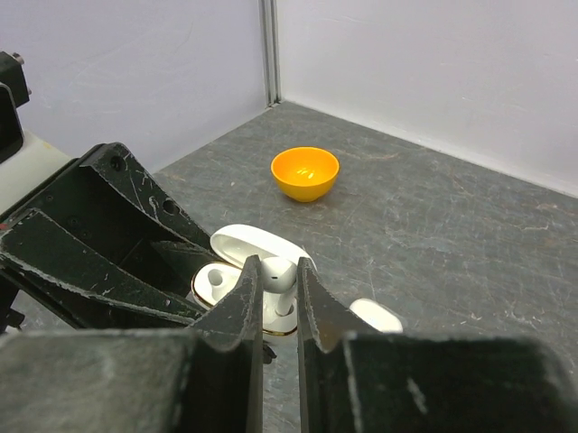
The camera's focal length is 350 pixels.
The z-distance from the camera to the point at [490, 158] is 671 mm.
The estimated depth of the point at [142, 102] from the camera is 686 mm.
From the viewpoint of this photo, the point at [511, 48] is 563 mm away.
Along the camera's viewing axis, the point at [73, 98] is 588 mm out.
